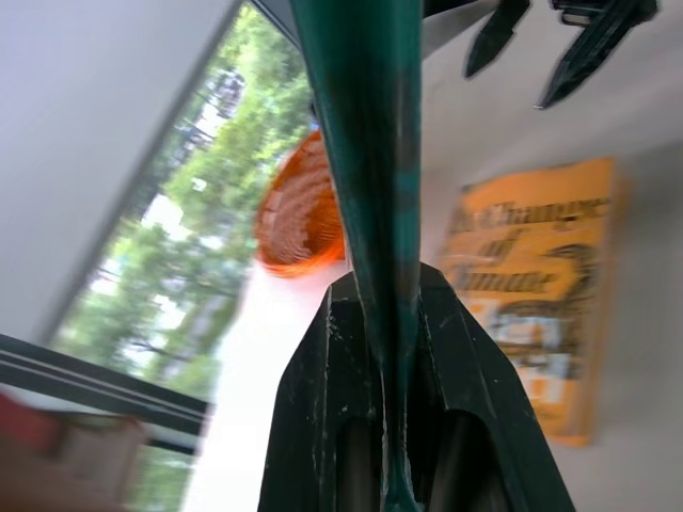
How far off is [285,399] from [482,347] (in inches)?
1.20

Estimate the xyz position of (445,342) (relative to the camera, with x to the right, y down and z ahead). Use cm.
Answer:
(1.6, 1.3, 6.3)

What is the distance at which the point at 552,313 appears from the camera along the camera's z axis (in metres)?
0.286

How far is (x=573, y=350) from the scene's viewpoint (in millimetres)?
265

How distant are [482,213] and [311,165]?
0.345m

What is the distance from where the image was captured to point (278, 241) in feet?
2.080

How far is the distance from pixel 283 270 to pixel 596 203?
37.1cm

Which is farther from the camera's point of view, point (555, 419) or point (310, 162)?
point (310, 162)

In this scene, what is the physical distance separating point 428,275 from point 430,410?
1.00 inches

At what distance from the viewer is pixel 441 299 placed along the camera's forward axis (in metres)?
0.071

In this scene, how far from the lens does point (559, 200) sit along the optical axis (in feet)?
1.083

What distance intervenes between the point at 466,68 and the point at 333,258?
10.74 inches

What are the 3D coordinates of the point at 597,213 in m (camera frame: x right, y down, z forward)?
(0.184, -0.032, 0.301)

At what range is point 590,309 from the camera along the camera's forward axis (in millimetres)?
271

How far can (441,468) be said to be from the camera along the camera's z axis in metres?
0.061

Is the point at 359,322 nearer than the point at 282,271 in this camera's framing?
Yes

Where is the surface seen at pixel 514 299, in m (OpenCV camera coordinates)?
(0.129, 0.031, 0.313)

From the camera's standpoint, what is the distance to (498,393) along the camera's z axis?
59 millimetres

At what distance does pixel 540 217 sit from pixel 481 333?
0.305 metres

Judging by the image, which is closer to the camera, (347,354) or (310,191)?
(347,354)

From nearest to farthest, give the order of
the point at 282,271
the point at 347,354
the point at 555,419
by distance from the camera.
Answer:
1. the point at 347,354
2. the point at 555,419
3. the point at 282,271

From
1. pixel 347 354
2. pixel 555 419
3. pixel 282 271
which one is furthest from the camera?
pixel 282 271

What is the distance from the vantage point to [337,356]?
62mm
